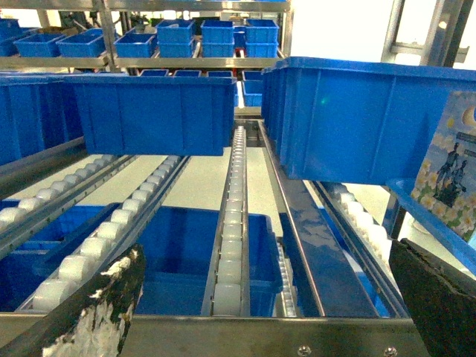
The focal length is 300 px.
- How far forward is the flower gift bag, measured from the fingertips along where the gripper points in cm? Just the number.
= 21.3
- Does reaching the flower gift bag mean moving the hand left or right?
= right
